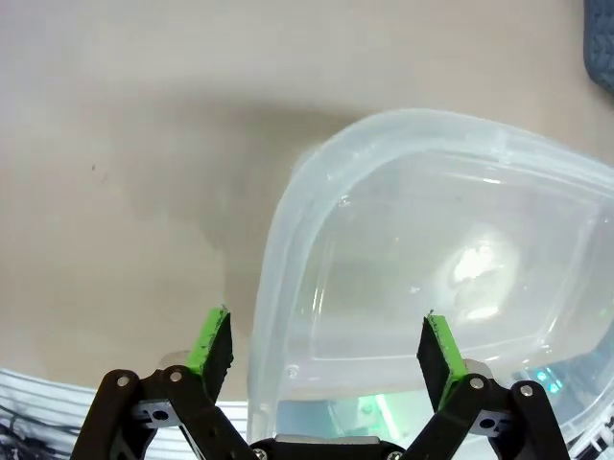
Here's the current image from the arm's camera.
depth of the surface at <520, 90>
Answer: 177 millimetres
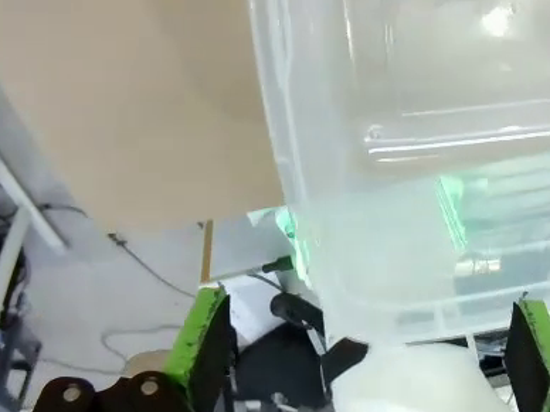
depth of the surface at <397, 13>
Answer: 212 millimetres
